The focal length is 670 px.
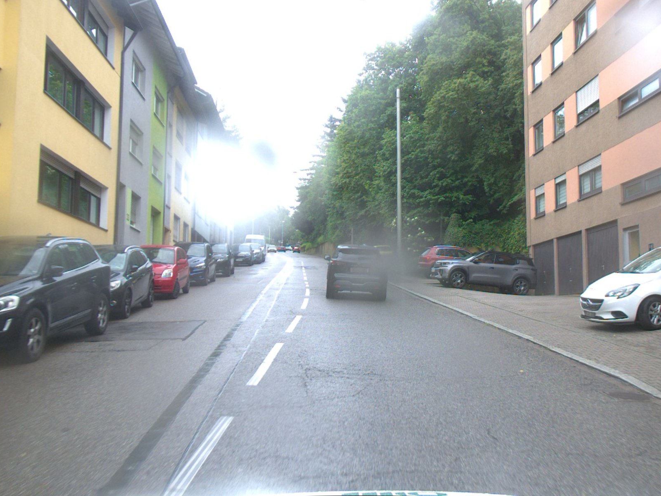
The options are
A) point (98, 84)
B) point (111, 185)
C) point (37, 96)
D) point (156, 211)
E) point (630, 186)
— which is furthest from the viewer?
point (156, 211)

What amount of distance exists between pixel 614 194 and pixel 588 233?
2.44 m

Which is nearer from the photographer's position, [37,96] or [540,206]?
[37,96]

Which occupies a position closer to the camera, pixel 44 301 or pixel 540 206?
pixel 44 301

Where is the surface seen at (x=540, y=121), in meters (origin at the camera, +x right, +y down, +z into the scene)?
(9.11, -5.22, 28.49)

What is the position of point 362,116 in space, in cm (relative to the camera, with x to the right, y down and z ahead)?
(266, -1026, 5447)

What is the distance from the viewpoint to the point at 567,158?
1003 inches

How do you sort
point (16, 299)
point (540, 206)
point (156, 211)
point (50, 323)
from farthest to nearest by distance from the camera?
point (156, 211) → point (540, 206) → point (50, 323) → point (16, 299)

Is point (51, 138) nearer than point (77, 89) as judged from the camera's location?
Yes

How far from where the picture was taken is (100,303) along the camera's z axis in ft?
38.8

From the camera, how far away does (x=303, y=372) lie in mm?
8134

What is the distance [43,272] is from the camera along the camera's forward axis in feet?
32.4

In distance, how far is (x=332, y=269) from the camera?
1908cm

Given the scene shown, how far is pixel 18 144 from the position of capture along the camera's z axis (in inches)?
636

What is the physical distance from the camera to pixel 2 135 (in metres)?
15.9

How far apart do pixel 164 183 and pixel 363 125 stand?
919 inches

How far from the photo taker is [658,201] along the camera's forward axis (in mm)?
18902

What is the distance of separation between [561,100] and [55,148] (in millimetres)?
18536

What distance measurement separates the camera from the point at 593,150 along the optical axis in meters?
23.2

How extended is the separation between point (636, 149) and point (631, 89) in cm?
190

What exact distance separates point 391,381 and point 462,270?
19582mm

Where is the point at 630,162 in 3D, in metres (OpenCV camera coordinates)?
(9.42, -2.57, 20.54)

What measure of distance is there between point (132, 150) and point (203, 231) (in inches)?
747
